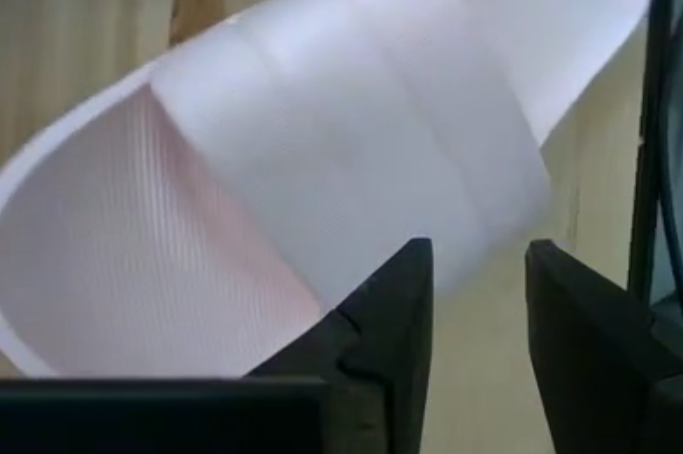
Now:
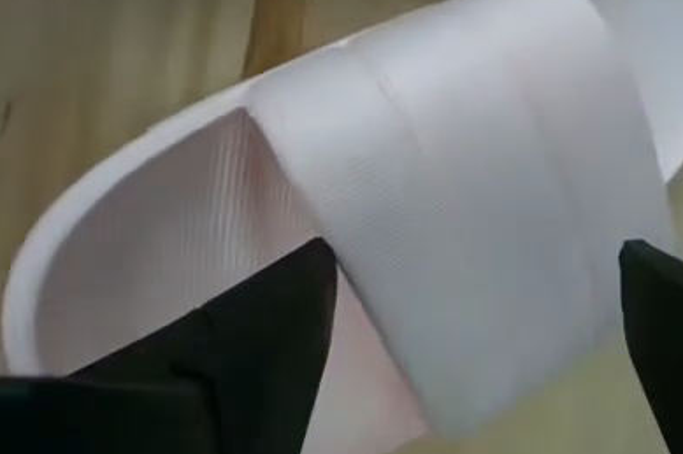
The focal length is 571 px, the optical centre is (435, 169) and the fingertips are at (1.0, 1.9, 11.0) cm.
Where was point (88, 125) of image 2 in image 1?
[31, 78]
